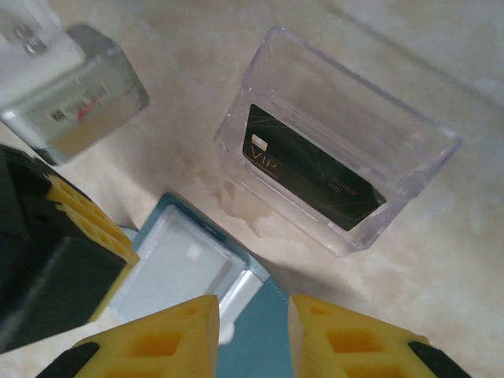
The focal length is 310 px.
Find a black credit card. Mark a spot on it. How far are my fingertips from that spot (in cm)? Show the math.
Where the fingertips would meet: pixel (254, 309), depth ≈ 9.3 cm
Black credit card: pixel (310, 173), depth ≈ 17.0 cm
Ahead = object depth - fingertip depth = 17.0 - 9.3 = 7.7 cm
Right of the fingertips ≈ 3.1 cm
Down from the fingertips ≈ -4.6 cm
Straight-line distance = √(ahead² + right² + down²) = √(7.7² + 3.1² + (-4.6)²) = 9.5 cm
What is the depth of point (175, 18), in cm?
22.9
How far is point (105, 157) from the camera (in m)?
0.245
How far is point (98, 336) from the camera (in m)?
0.067
